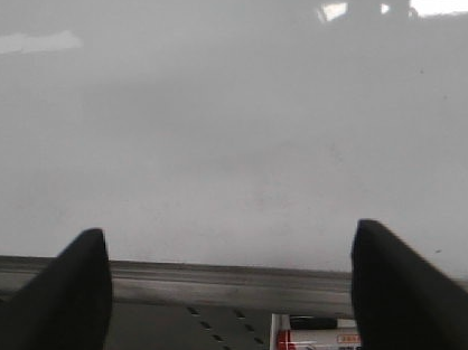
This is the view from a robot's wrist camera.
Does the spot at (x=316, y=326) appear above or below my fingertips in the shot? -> below
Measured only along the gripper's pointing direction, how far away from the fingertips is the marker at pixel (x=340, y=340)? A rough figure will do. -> about 18cm
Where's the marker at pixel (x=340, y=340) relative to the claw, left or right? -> right
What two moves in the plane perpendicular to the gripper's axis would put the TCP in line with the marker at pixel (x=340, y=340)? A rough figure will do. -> 7cm to the right, then 19cm down
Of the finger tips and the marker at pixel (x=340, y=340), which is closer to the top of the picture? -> the finger tips
